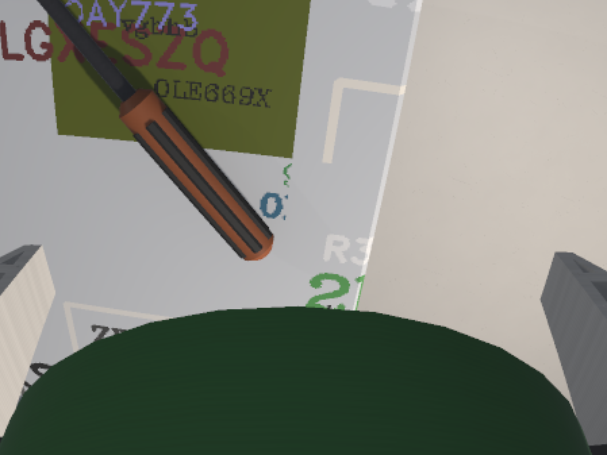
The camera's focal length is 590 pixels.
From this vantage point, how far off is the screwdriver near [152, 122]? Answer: 176mm.
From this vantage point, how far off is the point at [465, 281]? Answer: 1088mm.
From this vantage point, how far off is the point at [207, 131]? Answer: 192mm.
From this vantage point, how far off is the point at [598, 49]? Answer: 811mm.
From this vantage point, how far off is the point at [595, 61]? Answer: 823mm.
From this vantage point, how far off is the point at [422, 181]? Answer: 970mm.
